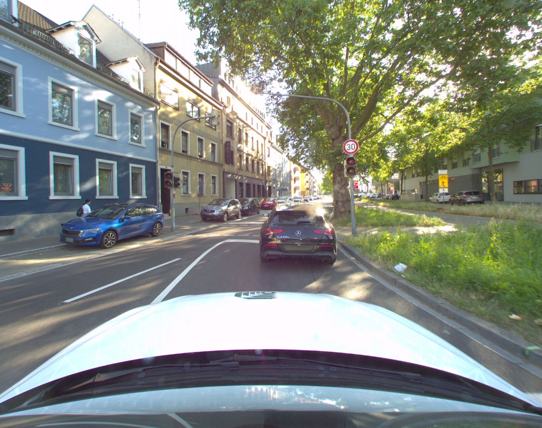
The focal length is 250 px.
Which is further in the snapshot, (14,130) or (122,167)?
(122,167)

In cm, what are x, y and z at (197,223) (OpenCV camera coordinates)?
(-474, 59, 1575)

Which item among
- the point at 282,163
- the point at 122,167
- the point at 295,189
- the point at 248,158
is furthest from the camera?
the point at 295,189

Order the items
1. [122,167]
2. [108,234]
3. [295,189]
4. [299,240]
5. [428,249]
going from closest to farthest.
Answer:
[299,240], [428,249], [108,234], [122,167], [295,189]

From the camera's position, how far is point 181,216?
19.7 metres

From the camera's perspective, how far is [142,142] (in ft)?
51.2

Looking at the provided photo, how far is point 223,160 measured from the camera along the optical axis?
26980 millimetres

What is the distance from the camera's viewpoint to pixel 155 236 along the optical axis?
11.2 metres

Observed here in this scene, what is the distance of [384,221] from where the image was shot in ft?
44.2

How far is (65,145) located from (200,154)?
41.1 ft

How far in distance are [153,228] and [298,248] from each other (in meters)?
8.07

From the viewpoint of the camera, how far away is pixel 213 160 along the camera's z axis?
25.7m

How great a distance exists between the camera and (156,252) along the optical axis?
25.8ft

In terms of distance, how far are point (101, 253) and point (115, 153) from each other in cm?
817

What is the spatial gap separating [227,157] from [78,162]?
16.8 m

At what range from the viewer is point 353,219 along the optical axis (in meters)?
14.6

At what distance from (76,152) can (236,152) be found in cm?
2020

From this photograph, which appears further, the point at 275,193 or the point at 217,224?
the point at 275,193

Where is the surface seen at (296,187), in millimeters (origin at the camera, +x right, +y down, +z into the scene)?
(6828, -7824, 73552)

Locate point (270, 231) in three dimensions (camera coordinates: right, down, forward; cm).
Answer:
(-4, 36, 535)

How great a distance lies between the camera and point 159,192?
56.1 ft

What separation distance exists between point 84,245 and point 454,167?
2032 inches

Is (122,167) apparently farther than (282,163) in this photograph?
No
